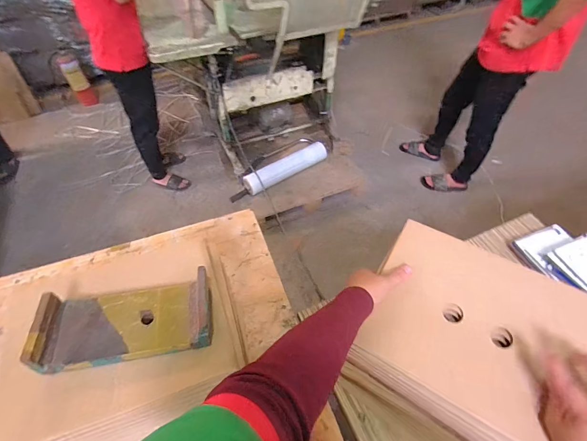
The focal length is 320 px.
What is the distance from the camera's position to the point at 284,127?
6.678ft

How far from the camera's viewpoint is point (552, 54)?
1237mm

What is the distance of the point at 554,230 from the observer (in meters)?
0.814

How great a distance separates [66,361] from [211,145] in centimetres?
181.7

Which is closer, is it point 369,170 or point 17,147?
point 369,170

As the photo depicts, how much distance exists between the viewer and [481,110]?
158.7 cm

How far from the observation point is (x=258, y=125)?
2.003m

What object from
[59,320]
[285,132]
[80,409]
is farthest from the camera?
[285,132]

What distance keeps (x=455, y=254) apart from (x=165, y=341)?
18.12 inches

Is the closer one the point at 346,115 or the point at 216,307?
the point at 216,307

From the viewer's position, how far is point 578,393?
36.9 centimetres

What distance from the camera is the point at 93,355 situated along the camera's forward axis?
44.5 centimetres

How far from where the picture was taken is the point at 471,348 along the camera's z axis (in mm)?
480

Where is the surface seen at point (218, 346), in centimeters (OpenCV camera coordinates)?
(-11.3, 18.9, 48.5)

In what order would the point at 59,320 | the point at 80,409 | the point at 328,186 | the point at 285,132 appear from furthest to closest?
the point at 285,132, the point at 328,186, the point at 59,320, the point at 80,409

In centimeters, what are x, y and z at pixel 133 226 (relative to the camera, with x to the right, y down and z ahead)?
(-98.2, 3.3, 198.2)

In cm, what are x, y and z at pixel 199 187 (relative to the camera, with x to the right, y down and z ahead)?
(-60.4, -21.5, 208.2)

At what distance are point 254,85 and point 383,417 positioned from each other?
1581 mm

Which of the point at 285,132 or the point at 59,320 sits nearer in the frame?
the point at 59,320

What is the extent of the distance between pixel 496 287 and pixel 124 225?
2008 millimetres

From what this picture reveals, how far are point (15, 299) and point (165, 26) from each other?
1510 mm

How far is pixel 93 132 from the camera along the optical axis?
2405 mm

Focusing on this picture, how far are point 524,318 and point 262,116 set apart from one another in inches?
70.58
